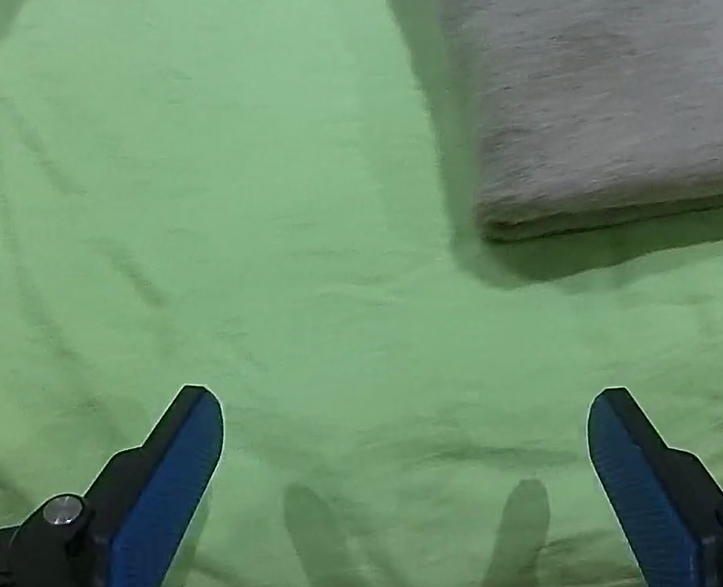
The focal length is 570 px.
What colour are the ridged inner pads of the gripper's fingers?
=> The ridged pads are blue.
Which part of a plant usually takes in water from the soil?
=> The roots usually take in water from the soil.
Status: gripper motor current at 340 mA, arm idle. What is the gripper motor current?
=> 340 mA
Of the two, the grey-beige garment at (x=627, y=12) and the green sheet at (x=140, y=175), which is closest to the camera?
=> grey-beige garment
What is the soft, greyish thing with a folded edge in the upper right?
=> It is a folded piece of cloth.
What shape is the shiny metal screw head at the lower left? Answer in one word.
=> Round
